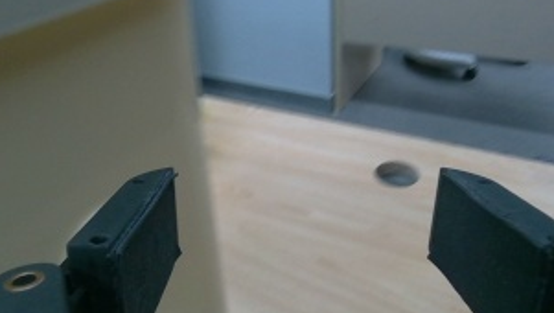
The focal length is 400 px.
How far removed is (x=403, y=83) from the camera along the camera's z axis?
1.927 meters

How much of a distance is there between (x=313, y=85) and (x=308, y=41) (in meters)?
0.195

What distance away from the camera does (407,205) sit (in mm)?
419

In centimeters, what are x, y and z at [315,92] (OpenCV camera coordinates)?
(17.0, -27.8, 176.7)

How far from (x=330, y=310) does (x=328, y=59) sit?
56.31 inches

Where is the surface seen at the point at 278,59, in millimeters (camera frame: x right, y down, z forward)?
(8, -423, 1767)

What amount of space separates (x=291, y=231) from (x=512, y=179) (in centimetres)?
25.0

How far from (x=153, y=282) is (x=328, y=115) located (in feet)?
5.598

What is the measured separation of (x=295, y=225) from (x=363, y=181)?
103 millimetres

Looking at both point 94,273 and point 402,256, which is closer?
point 94,273

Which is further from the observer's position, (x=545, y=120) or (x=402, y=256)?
(x=545, y=120)

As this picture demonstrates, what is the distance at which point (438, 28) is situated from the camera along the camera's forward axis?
54.59 inches

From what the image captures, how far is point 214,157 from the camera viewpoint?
0.521 metres

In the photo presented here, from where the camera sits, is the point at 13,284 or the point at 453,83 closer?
the point at 13,284

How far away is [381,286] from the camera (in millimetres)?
339

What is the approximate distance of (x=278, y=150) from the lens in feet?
1.714

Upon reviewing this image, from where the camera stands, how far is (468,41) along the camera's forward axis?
1359 millimetres

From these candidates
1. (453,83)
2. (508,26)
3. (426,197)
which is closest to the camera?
(426,197)

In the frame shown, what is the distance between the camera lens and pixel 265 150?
1.723ft

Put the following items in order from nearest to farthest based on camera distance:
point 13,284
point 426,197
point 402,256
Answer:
point 13,284 < point 402,256 < point 426,197

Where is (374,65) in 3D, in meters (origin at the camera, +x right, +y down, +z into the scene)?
(0.494, -0.460, 2.043)

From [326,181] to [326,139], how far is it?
90mm

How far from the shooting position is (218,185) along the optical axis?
474mm
